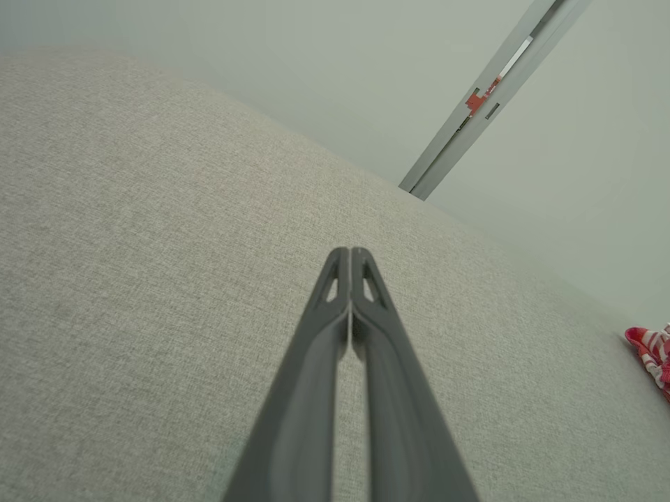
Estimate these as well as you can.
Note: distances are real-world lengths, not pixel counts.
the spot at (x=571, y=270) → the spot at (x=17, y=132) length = 41.9 inches
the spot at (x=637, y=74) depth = 23.2 inches
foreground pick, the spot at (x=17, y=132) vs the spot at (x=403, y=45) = the spot at (x=17, y=132)
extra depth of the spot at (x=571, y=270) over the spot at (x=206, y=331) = 27.0 inches
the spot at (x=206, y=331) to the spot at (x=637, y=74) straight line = 32.8 inches
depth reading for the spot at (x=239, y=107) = 16.0 inches
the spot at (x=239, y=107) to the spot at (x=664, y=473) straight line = 22.8 inches
